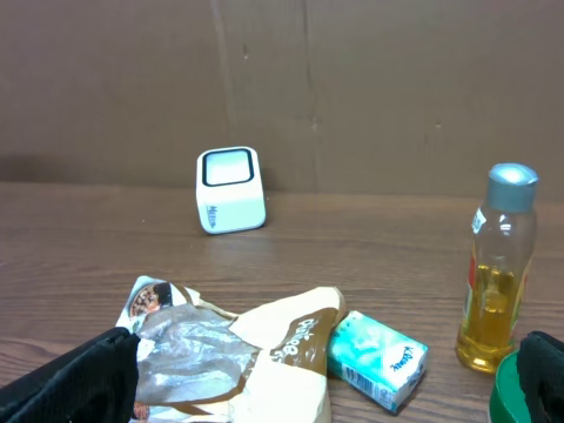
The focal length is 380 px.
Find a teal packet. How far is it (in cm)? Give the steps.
Pixel: (376, 357)
Edges: (333, 334), (416, 383)
Size in the image = √((416 - 333)² + (383 - 334)²) = 96 px
True size ≈ 7.4 cm
Distance = focal length × true size / size in the image = 380 × 7.4 / 96 = 29.3 cm
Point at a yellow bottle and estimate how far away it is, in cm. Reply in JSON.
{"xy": [503, 225], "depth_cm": 26.1}
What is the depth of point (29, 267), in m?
0.48
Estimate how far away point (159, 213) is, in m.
0.61
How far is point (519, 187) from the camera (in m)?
0.25
